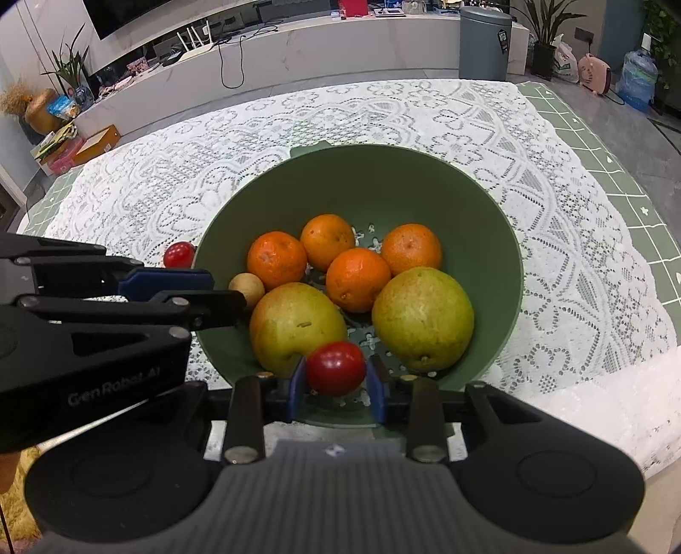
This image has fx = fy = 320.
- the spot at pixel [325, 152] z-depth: 23 cm.
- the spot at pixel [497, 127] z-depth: 35 cm.
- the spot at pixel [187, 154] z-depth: 42 cm.
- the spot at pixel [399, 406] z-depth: 9 cm.
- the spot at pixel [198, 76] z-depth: 133 cm.
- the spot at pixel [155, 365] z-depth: 8 cm.
